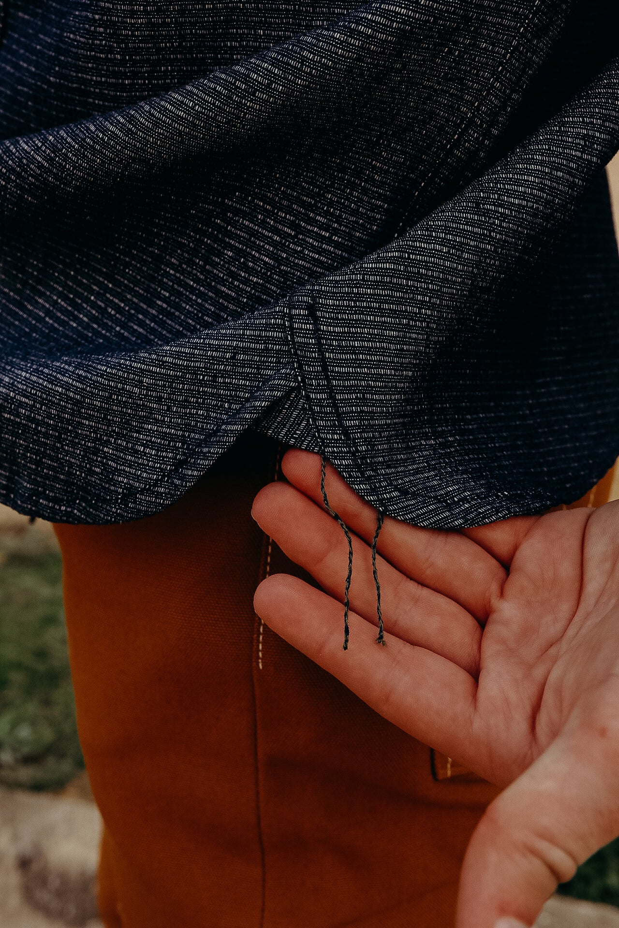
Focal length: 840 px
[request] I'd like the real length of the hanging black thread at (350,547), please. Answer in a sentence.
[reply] The true length of the hanging black thread at (350,547), not its pixel size, is 54 mm.
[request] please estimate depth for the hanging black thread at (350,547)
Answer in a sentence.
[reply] The camera is separated from the hanging black thread at (350,547) by 227 mm.
